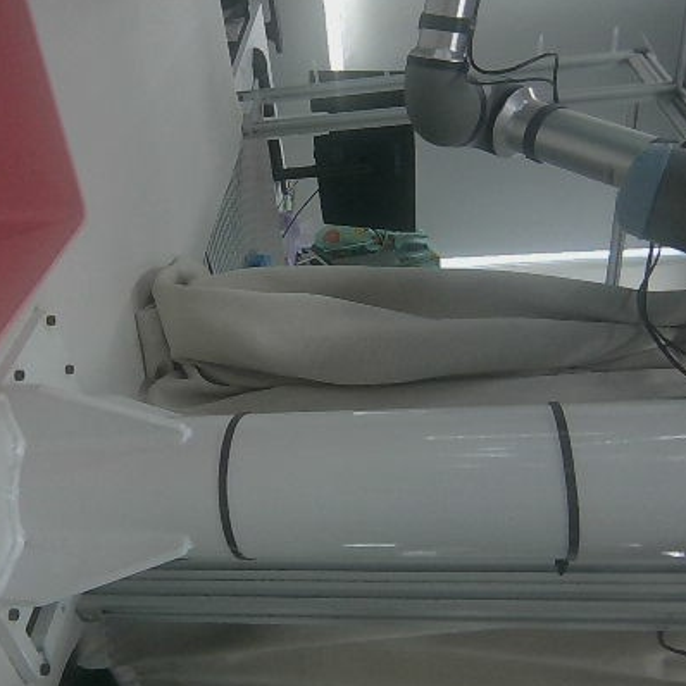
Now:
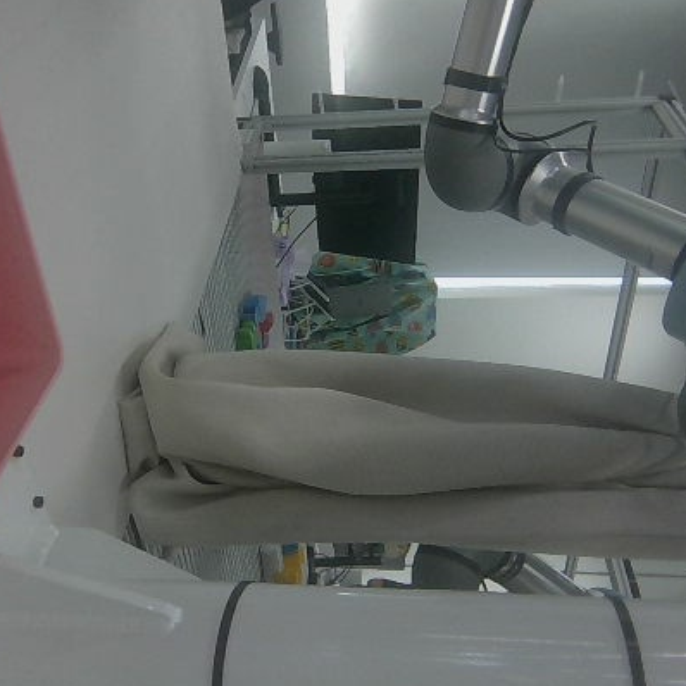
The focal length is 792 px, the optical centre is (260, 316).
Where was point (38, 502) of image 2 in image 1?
[70, 369]
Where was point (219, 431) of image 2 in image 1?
[225, 333]
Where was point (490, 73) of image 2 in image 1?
[459, 14]
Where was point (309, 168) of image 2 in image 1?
[307, 130]
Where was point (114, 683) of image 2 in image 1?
[138, 486]
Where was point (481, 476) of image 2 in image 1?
[459, 364]
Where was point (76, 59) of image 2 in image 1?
[86, 4]
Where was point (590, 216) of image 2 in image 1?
[556, 142]
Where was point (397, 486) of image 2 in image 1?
[384, 376]
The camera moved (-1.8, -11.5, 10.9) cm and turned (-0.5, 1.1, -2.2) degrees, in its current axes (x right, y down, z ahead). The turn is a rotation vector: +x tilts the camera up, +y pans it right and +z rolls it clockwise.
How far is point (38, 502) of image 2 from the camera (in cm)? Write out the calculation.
In image 1: (70, 369)
Lens distortion: small
Corrected for the turn = (70, 369) rotated by (0.5, -1.1, 2.2) degrees = (52, 355)
Parallax in y = 355 - 502 = -147 px
Pixels from centre = 355 - 316 = 39 px
Depth = (focal length × move down - pixels from centre × move ahead) / parallax = (792 × (-11.5) - 39 × 10.9) / (-147) = (-9108 - 425.1) / (-147) = -9533.1 / (-147) = 64.9 cm
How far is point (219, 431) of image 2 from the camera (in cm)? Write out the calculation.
In image 1: (225, 333)
Lens distortion: small
Corrected for the turn = (225, 333) rotated by (0.5, -1.1, 2.2) degrees = (209, 324)
Parallax in y = 324 - 431 = -107 px
Pixels from centre = 324 - 316 = 8 px
Depth = (focal length × move down - pixels from centre × move ahead) / parallax = (792 × (-11.5) - 8 × 10.9) / (-107) = (-9108 - 87.2) / (-107) = -9195.2 / (-107) = 85.9 cm
